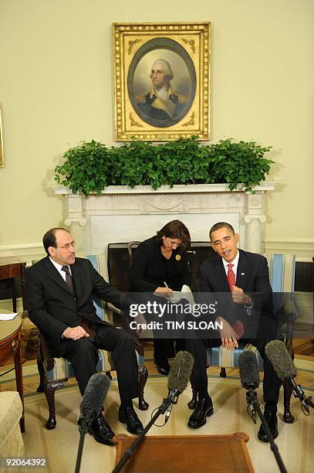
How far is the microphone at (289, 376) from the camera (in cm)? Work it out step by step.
Edges: (271, 340), (309, 414)
Real size across the line of sight: about 34.4 cm
Apparent size = sqrt((309 - 271)^2 + (414 - 340)^2) = 83 px
Focal length: about 500 px
Distance = focal length * real size / apparent size = 500 * 34.4 / 83 = 207.2 cm
